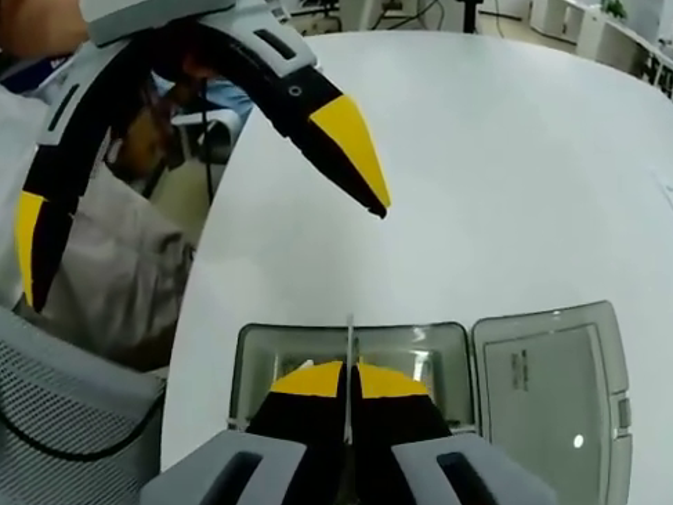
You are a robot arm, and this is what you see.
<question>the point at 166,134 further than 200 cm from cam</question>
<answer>no</answer>
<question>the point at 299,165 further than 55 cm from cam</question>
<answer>no</answer>
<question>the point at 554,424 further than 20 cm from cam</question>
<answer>no</answer>
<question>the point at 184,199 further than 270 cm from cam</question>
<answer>no</answer>
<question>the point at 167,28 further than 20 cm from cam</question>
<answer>no</answer>
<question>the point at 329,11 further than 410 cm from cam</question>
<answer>no</answer>
